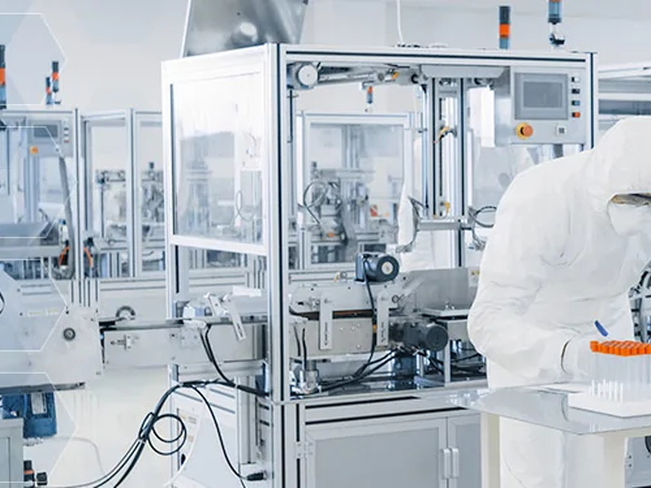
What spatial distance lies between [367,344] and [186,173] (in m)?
0.91

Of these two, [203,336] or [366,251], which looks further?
[366,251]

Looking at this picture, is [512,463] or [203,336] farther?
[203,336]

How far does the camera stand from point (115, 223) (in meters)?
8.03

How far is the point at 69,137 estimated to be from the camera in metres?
7.49

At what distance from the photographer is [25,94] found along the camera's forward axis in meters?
8.36

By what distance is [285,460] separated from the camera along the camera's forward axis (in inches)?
162

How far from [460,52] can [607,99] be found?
5.26ft

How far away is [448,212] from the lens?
4.42 meters

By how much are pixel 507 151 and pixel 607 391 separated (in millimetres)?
2532

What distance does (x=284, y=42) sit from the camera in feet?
16.4

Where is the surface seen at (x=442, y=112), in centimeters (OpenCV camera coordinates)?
(33, -38, 438)

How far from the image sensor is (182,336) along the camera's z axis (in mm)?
4054

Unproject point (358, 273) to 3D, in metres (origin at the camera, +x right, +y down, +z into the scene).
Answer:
(0.09, 0.08, 4.23)

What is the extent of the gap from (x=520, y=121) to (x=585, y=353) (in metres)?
1.54

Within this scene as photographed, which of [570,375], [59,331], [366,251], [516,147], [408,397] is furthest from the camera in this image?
[366,251]

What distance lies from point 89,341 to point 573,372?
1.15 m

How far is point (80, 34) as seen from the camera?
939 centimetres

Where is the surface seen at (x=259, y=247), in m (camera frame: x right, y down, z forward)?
(-0.17, 0.01, 4.14)

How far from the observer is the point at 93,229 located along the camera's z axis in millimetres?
7842

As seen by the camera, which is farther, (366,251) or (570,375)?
(366,251)

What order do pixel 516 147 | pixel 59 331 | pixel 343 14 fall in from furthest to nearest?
pixel 343 14, pixel 516 147, pixel 59 331

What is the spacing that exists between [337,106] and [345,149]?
83.5 inches
